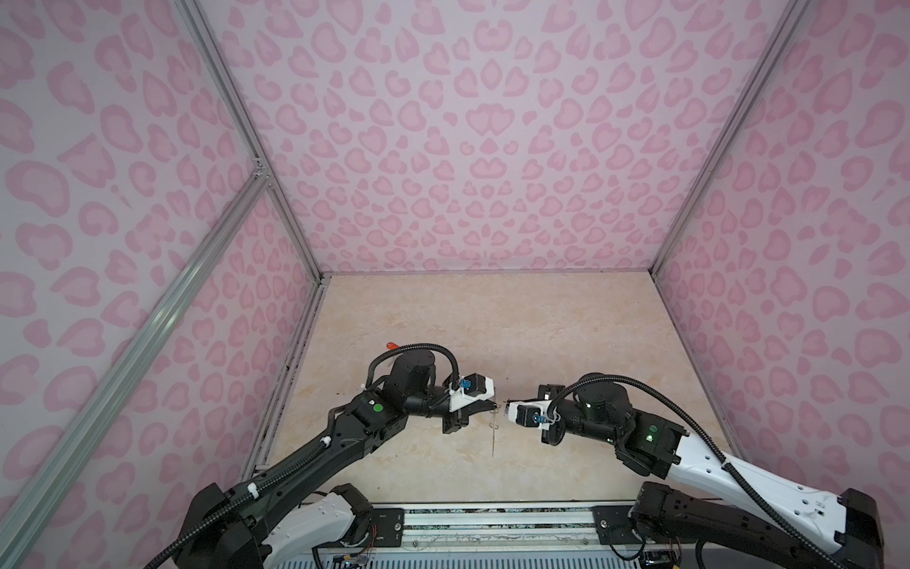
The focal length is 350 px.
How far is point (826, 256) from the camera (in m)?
0.686
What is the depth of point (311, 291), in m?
1.243
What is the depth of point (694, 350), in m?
1.076
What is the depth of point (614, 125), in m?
0.893
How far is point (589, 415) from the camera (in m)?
0.559
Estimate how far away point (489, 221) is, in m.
1.110
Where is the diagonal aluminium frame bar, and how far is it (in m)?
(258, 180), 0.900 m
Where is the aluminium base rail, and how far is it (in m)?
(551, 527), 0.759 m
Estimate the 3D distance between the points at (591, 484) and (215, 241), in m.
0.982
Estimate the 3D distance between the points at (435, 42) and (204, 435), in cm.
97.9
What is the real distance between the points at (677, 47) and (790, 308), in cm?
61.6
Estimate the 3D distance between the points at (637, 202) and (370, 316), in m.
0.886
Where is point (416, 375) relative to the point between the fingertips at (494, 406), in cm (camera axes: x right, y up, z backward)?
-13.6, 8.8, 12.5
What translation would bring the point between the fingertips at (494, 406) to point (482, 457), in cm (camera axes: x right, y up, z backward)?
-1.7, -16.3, -14.4
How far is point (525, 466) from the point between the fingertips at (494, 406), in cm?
23.3
